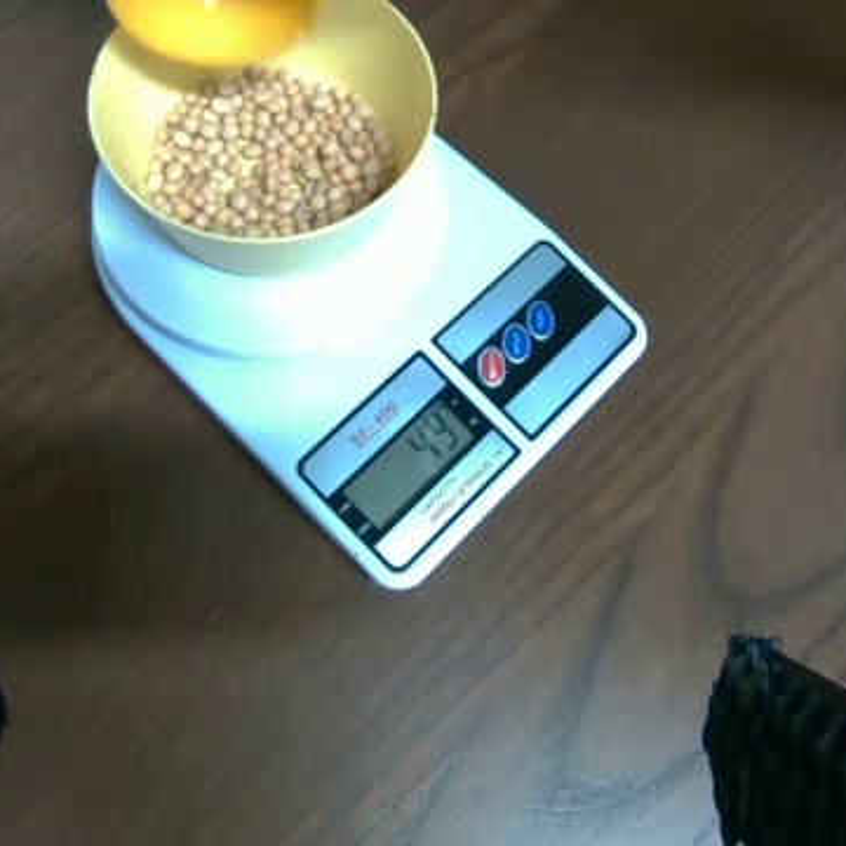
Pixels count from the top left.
| fingertip-to-pale yellow bowl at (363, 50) distance (millimeters) | 263 |
| remaining gripper advance to the display (millimeters) | 186 |
| the white scale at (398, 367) forward distance from tips along the tool axis (millimeters) | 202 |
| lateral gap from the fingertips to the white scale (millimeters; count right as positive) | 15 |
